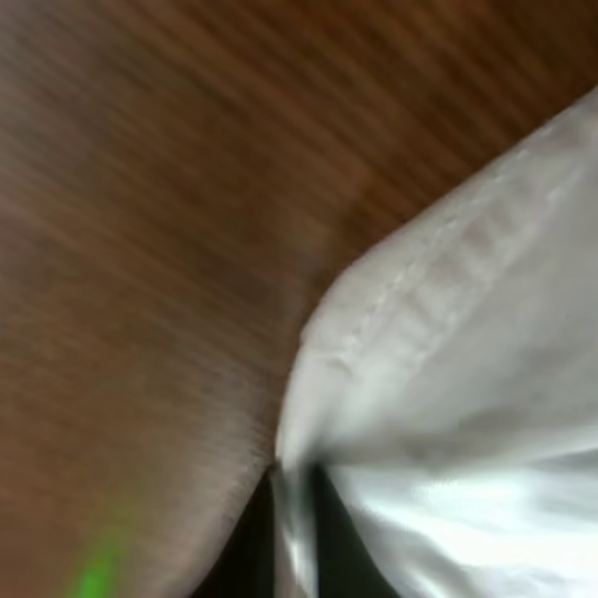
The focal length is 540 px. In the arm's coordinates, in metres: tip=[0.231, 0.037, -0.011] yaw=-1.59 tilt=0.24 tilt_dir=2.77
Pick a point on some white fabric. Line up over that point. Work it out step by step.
White fabric: at (558, 406)
Where the gripper would land: (296, 481)
Error right in the image ≈ 0.036 m
Error up in the image ≈ 0.028 m
Image right, in the arm's axes = (cos(yaw), sin(yaw)) = (cos(-1.59), sin(-1.59)) = (-0.019, -1.000)
Image up, in the arm's axes = (-sin(yaw), cos(yaw)) = (1.000, -0.019)
Move = error right × image right + error up × image up = 0.036 × (-0.019, -1.000) + 0.028 × (1.000, -0.019) = (0.027, -0.037) m
New position = tip + move = (0.231, 0.037) + (0.027, -0.037) = (0.258, 0.000) m
Length of the move = √(0.027² + (-0.037)²) = 0.046 m
Lined up before the move (within 0.02 m)? 0.046 ≥ 0.02, so no
